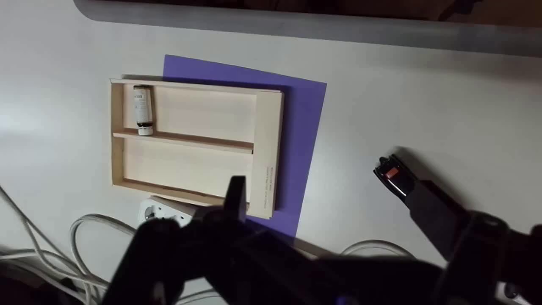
<question>Using a camera-centered coordinate system with x right, y down, z forward, where is the bottle, in inches?</question>
<answer>(-8.0, -3.9, 19.0)</answer>
